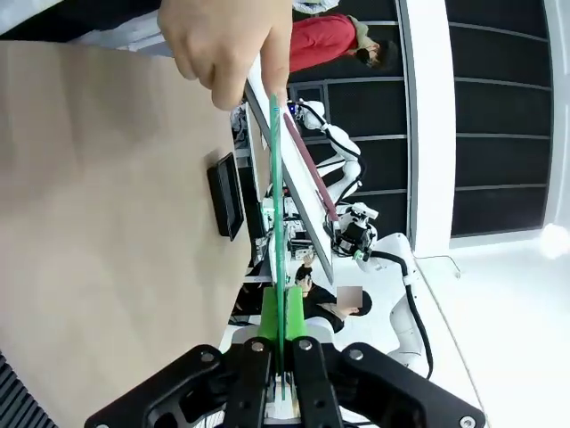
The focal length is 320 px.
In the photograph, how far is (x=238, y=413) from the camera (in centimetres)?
8.0

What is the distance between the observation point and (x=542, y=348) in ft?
8.579

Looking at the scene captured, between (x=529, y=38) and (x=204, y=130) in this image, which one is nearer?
(x=204, y=130)

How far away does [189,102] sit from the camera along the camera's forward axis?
1.967 ft

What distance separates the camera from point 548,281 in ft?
11.624

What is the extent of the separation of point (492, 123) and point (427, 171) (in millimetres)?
1383

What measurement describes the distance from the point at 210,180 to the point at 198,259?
18.7cm

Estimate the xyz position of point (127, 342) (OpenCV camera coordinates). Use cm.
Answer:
(-19.2, 15.2, 34.3)

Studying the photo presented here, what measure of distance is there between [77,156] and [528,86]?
18.689 feet

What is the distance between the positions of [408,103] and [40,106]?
15.327 ft

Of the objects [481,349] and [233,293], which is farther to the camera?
[481,349]

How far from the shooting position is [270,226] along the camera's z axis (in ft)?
6.715

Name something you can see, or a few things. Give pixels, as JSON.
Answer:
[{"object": "PCB", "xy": [278, 223]}]

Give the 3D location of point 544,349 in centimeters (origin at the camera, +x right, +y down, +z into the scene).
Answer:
(295.8, 149.1, 258.5)

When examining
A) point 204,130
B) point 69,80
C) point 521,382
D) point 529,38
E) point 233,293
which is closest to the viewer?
point 69,80

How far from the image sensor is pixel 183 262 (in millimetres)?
536

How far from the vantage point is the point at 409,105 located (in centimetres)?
417.4

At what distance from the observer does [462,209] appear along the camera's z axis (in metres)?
4.705
